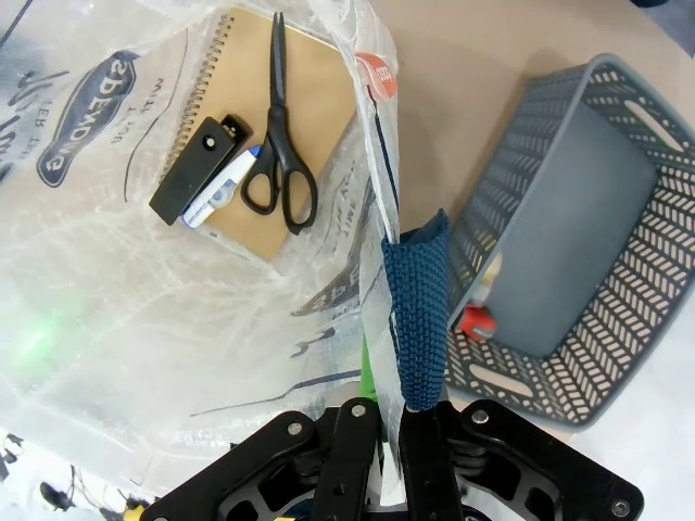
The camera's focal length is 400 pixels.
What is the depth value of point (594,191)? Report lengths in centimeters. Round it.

about 35 cm

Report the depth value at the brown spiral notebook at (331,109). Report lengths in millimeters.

about 234 mm

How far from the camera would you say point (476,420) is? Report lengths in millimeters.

about 98 mm

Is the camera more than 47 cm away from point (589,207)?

no

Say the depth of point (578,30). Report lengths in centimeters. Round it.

about 29 cm

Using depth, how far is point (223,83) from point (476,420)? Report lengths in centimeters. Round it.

about 24 cm

